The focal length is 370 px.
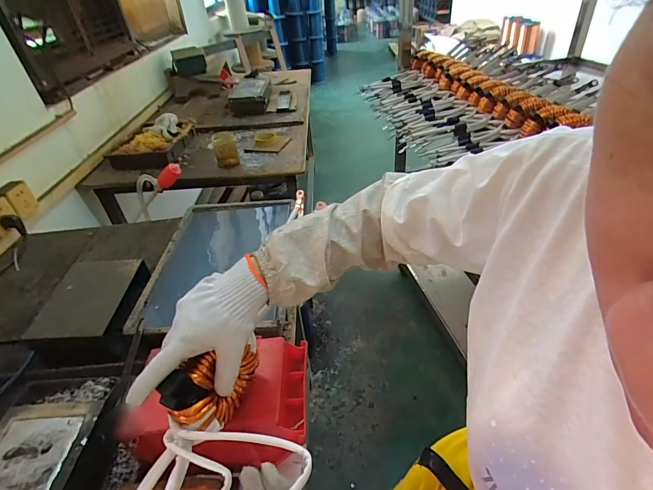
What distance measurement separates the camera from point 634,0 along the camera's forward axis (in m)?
1.517

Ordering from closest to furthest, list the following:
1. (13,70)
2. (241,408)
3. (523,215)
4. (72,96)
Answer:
1. (523,215)
2. (241,408)
3. (13,70)
4. (72,96)

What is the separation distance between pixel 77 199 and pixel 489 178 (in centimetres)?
149.3

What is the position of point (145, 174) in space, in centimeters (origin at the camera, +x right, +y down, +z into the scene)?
(-64.8, -25.2, 133.7)

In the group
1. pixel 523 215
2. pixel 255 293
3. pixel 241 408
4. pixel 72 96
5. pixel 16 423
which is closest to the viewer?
pixel 523 215

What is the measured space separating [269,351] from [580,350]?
42.2cm

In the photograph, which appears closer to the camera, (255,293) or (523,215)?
(523,215)

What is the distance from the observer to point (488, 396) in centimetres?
26.7

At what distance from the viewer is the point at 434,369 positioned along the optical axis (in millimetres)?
1502

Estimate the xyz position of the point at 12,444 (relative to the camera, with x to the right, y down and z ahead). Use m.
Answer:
(-0.418, 0.266, 0.502)

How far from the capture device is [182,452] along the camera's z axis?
1.299 ft

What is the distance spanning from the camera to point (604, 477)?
0.185m

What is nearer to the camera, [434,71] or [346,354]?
[434,71]

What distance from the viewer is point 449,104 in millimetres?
1079

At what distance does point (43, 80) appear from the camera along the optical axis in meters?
1.272

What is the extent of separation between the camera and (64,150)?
1299mm

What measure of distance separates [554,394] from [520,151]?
171 mm

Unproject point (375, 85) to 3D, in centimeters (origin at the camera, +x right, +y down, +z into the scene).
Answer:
(18.1, -58.0, 132.9)

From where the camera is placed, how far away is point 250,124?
176.3 centimetres

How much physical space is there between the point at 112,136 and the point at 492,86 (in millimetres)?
1637

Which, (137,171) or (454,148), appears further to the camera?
(137,171)

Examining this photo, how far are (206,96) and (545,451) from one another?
2.287m

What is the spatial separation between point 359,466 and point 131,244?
1022mm
